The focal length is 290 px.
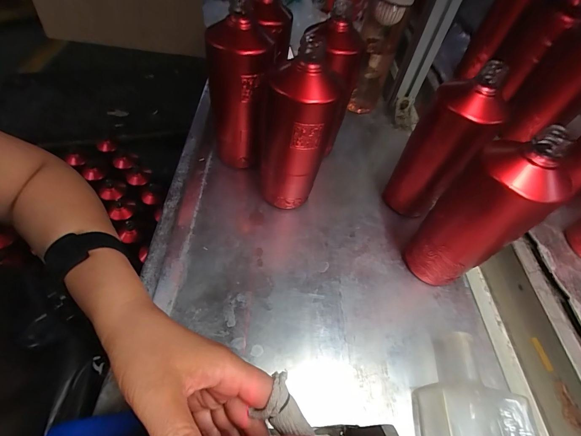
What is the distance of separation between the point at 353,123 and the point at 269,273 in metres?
0.393

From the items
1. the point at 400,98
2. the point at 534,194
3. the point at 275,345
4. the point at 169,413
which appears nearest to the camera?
the point at 169,413

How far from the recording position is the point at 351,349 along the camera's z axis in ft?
1.072

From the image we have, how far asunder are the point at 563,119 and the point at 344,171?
16.04 inches

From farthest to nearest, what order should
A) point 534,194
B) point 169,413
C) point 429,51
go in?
point 429,51
point 534,194
point 169,413

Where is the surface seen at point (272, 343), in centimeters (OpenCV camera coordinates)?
(-1.9, 13.6, 31.7)

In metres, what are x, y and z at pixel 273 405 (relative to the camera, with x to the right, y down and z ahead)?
(-0.011, 0.129, 0.202)

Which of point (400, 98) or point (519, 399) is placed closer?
point (519, 399)

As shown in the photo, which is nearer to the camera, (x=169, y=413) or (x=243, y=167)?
(x=169, y=413)

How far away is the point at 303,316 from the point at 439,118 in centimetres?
29.3

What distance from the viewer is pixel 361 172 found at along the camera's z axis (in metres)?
0.518

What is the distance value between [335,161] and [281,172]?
0.166m

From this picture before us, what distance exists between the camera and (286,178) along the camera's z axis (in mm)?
378

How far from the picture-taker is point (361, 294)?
14.62 inches

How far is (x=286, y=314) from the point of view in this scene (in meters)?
0.339

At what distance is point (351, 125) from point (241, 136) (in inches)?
11.19

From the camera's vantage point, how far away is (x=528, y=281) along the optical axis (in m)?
0.375

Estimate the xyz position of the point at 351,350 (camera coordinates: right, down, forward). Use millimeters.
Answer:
(68, 147, 326)

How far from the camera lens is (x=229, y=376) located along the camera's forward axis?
0.198m

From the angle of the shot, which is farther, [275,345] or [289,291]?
[289,291]

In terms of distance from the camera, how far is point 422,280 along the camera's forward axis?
391 millimetres

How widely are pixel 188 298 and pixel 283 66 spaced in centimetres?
27.4

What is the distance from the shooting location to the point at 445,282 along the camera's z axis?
0.386 m
